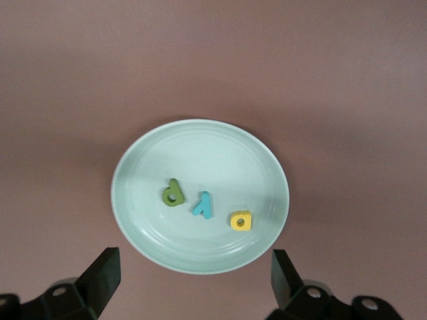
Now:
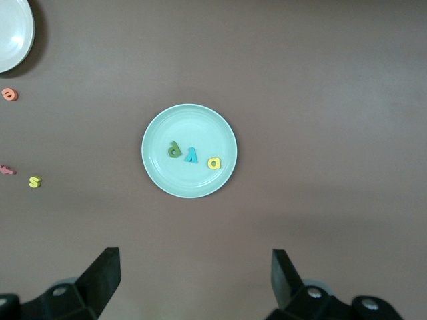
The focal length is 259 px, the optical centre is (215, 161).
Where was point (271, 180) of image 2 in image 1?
[332, 250]
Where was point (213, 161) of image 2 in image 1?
[241, 217]
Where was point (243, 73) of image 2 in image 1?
[324, 63]
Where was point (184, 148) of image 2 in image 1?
[191, 191]
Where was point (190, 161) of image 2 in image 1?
[200, 214]
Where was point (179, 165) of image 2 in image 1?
[181, 218]
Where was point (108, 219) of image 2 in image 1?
[61, 279]
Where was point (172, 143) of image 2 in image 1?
[169, 181]
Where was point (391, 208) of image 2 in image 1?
out of view
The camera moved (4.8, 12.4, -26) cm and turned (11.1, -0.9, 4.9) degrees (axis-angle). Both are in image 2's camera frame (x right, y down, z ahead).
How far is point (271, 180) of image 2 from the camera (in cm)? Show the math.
Same point in image 1: (332, 250)
Lens distortion: small
Without the rotation = (332, 250) rotated by (-11.1, 0.9, -4.9) degrees = (358, 300)
Parallax in y = 300 − 180 = 120 px
Pixels from centre = 300 − 161 = 139 px
Depth = (focal length × move down − pixels from centre × move ahead) / parallax = (259 × 12.4 − 139 × (-26)) / 120 = (3211.6 − (-3614)) / 120 = 6825.6 / 120 = 56.9 cm
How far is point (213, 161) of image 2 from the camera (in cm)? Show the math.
Same point in image 1: (241, 217)
Lens distortion: small
Without the rotation = (241, 217) rotated by (-11.1, 0.9, -4.9) degrees = (254, 270)
Parallax in y = 270 − 161 = 109 px
Pixels from centre = 270 − 161 = 109 px
Depth = (focal length × move down − pixels from centre × move ahead) / parallax = (259 × 12.4 − 109 × (-26)) / 109 = (3211.6 − (-2834)) / 109 = 6045.6 / 109 = 55.5 cm
